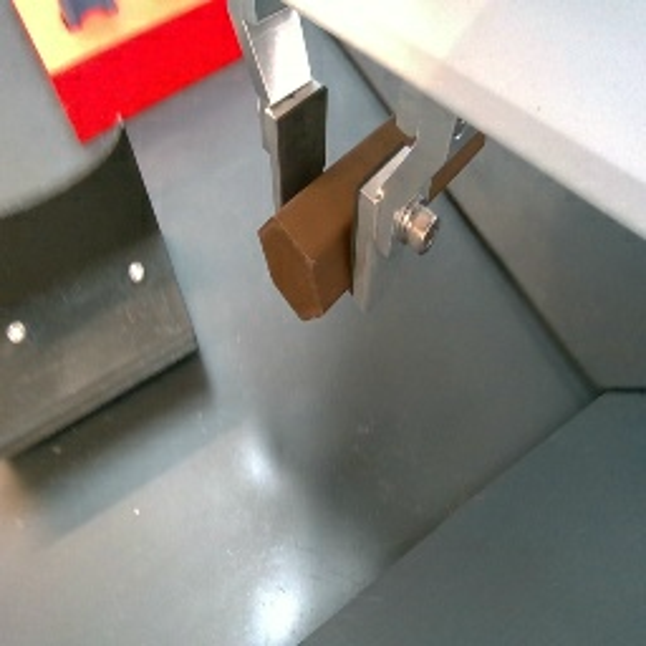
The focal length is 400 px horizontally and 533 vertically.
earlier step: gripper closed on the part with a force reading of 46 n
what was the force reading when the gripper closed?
the force reading was 46 n.
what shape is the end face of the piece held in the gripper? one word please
hexagon
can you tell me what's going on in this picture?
a gripper with metal fingers is holding a brown faceted bar above a grey surface, with a dark bracket and a red and yellow object off to the left.
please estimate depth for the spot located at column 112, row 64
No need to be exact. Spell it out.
Twelve inches
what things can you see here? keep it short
brown bar, metal gripper fingers, dark bracket, red and yellow object, grey surface
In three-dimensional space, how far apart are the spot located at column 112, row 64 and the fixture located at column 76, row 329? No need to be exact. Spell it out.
Seven inches
